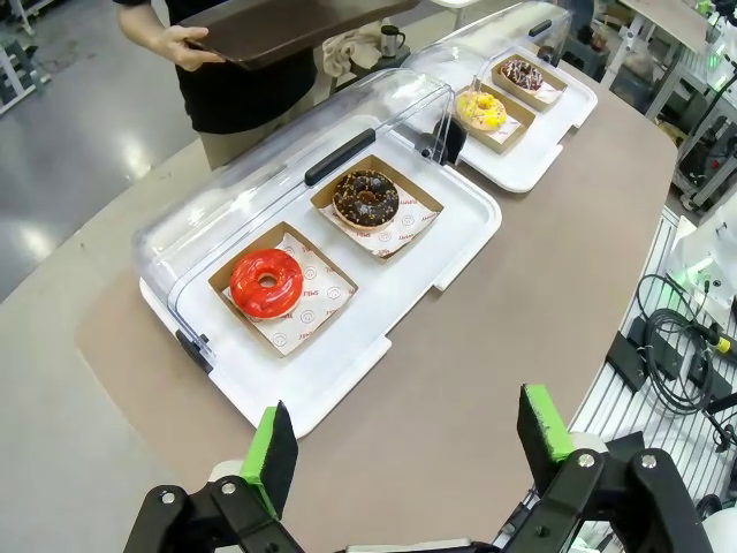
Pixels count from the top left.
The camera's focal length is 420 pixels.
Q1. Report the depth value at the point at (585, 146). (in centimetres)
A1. Approximately 73.1 centimetres

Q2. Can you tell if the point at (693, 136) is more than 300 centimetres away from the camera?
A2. No

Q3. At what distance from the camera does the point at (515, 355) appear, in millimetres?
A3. Approximately 524 millimetres

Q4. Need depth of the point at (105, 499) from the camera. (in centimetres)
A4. Approximately 109.1 centimetres

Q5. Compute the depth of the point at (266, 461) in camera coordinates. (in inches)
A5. Approximately 4.2 inches

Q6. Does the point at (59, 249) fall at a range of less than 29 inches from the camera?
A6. No

